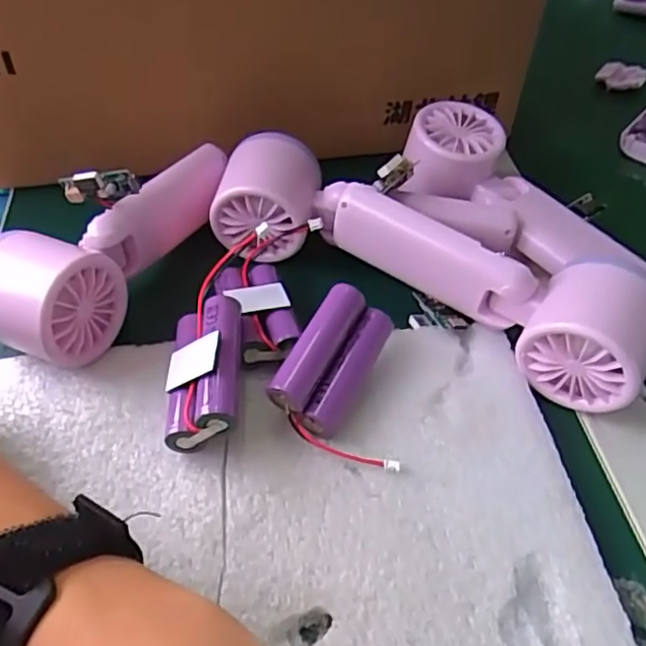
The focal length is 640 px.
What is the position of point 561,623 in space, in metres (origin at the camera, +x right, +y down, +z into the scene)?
(0.087, 0.110, 0.240)

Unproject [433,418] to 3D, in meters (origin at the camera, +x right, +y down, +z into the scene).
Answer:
(0.050, 0.044, 0.294)

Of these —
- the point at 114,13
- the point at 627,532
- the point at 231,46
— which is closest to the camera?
the point at 627,532

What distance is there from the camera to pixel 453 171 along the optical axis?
363 mm

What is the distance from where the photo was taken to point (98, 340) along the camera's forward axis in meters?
0.309

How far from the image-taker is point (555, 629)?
0.783 ft

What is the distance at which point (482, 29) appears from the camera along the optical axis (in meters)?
0.511

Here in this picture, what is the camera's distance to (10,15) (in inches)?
15.96

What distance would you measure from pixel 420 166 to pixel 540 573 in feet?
0.682

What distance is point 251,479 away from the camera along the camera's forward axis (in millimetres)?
268

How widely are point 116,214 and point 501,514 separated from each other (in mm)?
233

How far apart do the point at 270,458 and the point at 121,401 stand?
7.4 centimetres

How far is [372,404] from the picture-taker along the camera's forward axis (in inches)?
11.59

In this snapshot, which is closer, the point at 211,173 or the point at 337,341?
the point at 337,341

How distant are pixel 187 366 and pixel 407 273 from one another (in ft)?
0.420

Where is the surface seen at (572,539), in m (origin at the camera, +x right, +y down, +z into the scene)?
(0.100, 0.087, 0.261)

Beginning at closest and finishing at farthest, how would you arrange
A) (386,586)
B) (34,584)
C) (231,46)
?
(34,584), (386,586), (231,46)

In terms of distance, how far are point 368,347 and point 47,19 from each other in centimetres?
31.5

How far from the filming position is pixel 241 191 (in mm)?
335

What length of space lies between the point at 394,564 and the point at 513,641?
4.9 centimetres

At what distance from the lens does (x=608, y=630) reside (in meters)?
0.238

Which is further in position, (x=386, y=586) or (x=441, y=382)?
(x=441, y=382)

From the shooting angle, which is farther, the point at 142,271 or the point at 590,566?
the point at 142,271
